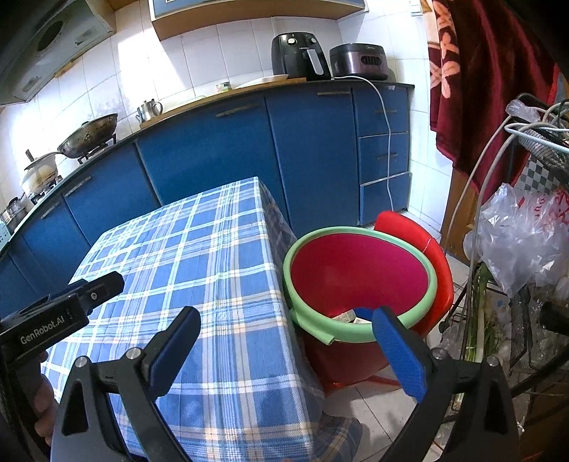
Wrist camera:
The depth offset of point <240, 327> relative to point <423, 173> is -30 inches.
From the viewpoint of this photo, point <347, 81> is 26 inches away.
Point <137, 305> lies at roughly 11 inches from the camera.
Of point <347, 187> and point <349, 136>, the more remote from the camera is point <347, 187>.
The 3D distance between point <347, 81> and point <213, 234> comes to 32 inches.
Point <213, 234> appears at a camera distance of 15 inches.
